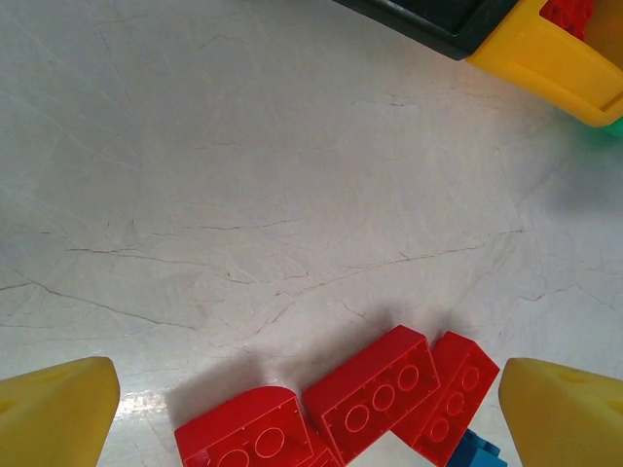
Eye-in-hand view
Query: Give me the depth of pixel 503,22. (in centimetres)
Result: 15.7 centimetres
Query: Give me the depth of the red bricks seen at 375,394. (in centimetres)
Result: 17.4 centimetres
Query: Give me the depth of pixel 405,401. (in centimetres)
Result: 18.5 centimetres
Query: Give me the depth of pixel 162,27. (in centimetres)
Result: 14.0 centimetres
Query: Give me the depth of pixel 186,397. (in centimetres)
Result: 15.7 centimetres
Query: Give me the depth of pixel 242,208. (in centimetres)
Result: 16.0 centimetres
